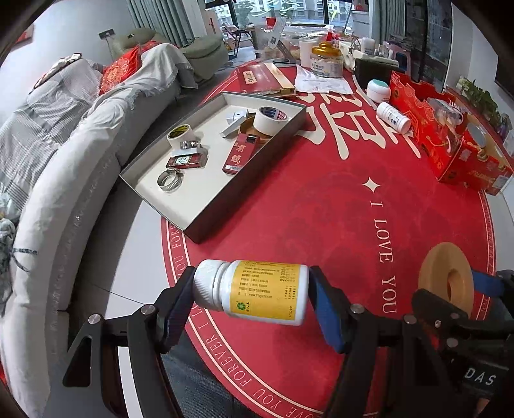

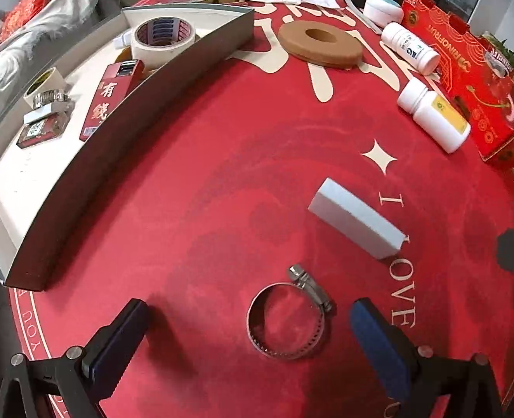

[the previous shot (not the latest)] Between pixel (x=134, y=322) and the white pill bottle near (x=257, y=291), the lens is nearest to pixel (x=134, y=322).
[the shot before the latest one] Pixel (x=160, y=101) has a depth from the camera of 1076 mm.
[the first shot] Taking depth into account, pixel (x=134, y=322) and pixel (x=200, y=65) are 1914 mm apart.
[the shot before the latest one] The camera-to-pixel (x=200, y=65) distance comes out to 1304 mm.
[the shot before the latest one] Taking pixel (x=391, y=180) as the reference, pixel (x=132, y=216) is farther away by 626 mm.
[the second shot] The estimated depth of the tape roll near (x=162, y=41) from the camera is 166 mm.
